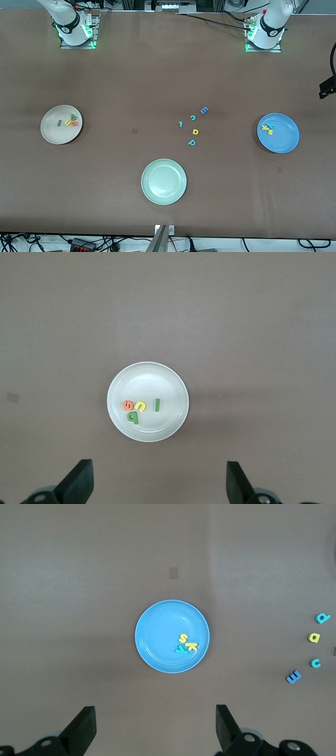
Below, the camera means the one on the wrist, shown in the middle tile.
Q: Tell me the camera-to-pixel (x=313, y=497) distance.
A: Approx. 56.4 centimetres.
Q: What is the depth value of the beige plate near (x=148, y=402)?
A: Approx. 56.7 centimetres.
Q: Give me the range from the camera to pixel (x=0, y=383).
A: Approx. 58.5 centimetres.
